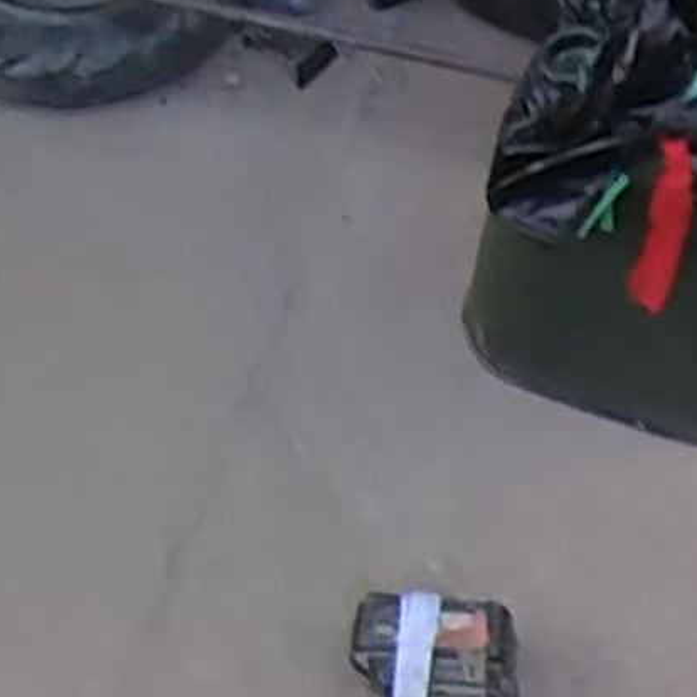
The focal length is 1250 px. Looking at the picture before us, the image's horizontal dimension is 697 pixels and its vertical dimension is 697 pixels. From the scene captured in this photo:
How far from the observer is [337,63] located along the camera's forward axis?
1.271 meters

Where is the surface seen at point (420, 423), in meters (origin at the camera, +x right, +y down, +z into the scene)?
(0.064, 0.067, 1.118)

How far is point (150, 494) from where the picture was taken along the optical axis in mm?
1134

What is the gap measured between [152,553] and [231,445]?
11.3 centimetres

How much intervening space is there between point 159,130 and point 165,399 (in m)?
0.269

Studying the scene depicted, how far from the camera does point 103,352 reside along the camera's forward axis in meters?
1.254

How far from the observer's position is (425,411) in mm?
1123

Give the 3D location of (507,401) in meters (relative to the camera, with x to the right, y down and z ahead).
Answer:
(0.144, 0.048, 1.131)

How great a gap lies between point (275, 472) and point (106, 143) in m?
0.374

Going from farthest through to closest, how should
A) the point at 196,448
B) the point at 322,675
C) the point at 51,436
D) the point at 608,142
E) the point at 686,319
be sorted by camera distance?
the point at 51,436 → the point at 196,448 → the point at 322,675 → the point at 686,319 → the point at 608,142

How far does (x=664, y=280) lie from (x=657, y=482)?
0.305 metres

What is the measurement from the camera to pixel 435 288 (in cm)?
117.3

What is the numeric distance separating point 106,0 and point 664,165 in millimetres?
633

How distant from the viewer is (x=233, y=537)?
1.069m

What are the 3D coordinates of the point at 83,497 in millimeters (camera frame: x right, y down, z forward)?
(-244, 137, 1180)

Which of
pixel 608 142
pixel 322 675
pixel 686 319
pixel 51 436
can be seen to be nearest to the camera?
pixel 608 142

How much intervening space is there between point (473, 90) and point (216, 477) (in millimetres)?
424

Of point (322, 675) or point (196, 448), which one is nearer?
point (322, 675)

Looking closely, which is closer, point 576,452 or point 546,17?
point 576,452

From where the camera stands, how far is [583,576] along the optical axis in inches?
41.38

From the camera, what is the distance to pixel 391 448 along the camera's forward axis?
3.622 feet

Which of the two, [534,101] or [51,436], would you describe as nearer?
[534,101]

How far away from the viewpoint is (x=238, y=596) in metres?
1.038
